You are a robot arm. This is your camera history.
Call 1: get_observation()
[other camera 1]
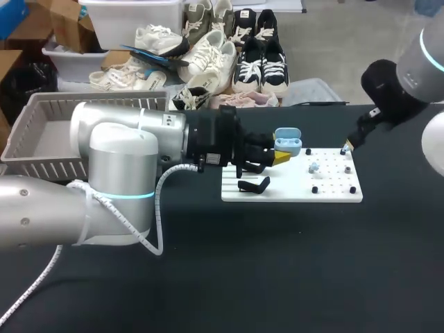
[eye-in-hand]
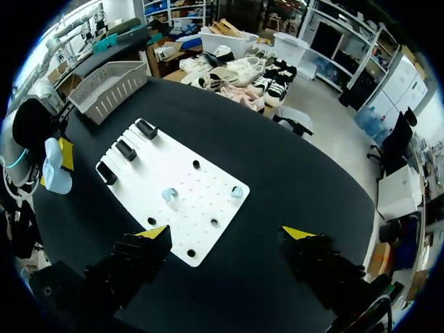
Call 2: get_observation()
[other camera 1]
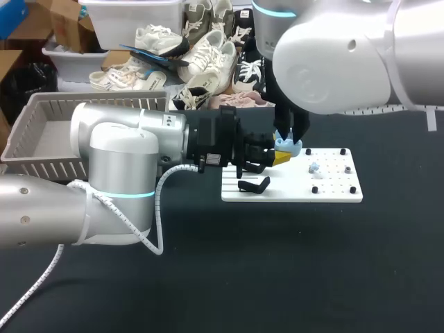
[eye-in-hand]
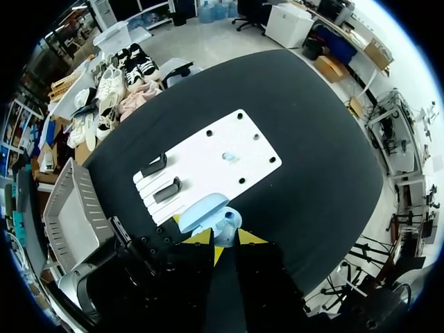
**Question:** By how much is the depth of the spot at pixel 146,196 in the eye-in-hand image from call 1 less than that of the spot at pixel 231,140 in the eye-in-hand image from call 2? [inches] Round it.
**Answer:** 3in.

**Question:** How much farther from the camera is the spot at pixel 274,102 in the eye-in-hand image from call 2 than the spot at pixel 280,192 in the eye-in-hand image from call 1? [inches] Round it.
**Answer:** 3in.

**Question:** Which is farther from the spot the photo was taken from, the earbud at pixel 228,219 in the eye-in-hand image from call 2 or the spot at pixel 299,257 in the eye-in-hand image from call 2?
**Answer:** The spot at pixel 299,257 in the eye-in-hand image from call 2.

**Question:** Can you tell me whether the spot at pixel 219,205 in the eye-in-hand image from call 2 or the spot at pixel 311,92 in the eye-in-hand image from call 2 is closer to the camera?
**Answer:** The spot at pixel 219,205 in the eye-in-hand image from call 2.

